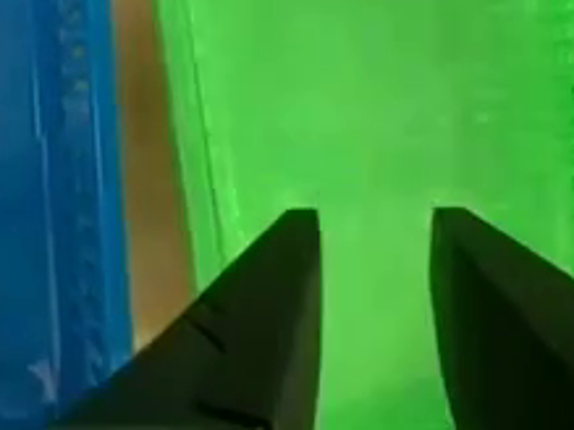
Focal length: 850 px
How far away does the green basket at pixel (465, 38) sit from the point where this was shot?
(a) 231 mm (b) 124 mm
(a)
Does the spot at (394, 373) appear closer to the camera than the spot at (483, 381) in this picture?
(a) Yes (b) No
(b)
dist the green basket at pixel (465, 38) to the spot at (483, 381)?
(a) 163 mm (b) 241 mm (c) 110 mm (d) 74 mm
(a)
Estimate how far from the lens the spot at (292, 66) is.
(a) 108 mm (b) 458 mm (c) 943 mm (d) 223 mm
(d)
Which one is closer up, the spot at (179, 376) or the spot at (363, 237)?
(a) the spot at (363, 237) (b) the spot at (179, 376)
(b)
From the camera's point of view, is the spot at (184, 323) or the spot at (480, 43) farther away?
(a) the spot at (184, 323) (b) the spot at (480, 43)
(b)
